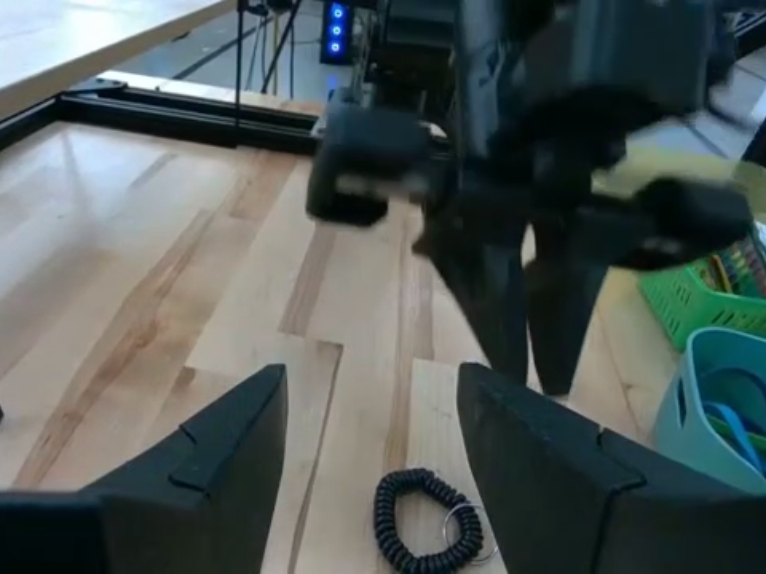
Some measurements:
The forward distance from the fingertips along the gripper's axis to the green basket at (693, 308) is 21.4 cm.
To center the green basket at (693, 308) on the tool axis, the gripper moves 22.5 cm right and 6.9 cm down.
